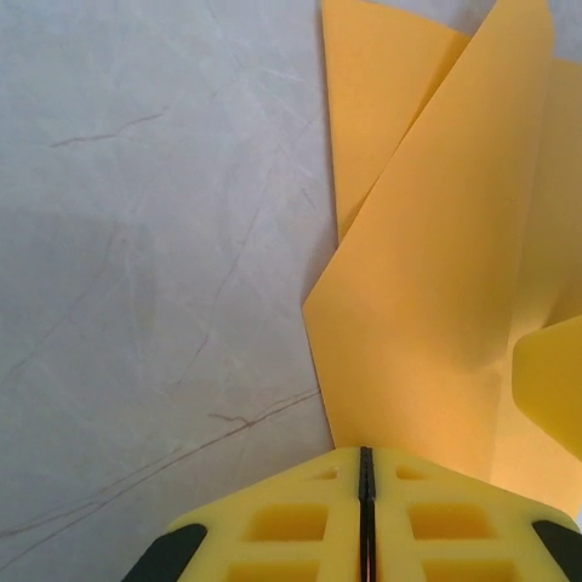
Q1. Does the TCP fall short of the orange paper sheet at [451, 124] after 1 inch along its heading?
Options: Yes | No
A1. Yes

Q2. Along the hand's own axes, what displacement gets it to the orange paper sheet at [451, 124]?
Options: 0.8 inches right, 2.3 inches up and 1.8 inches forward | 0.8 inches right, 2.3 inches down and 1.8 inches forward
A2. 0.8 inches right, 2.3 inches up and 1.8 inches forward

